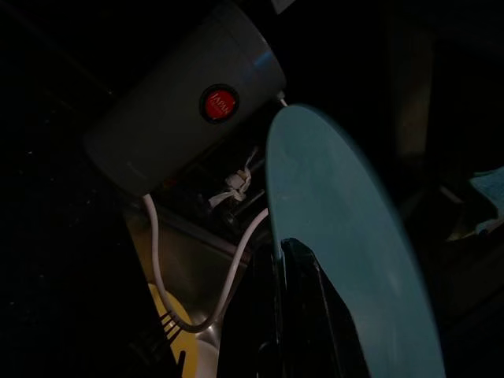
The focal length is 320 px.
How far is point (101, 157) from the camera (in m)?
0.360
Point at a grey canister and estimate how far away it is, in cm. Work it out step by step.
Location: (185, 110)
Opposite edges: (112, 180), (262, 36)
Size in the image = sqrt((262 - 112)^2 + (180 - 36)^2) = 208 px
Actual size ≈ 23.5 cm
Distance from the camera = focal length * actual size / size in the image = 320 * 23.5 / 208 = 36.2 cm
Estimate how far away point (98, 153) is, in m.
0.359
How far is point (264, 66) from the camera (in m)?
0.359
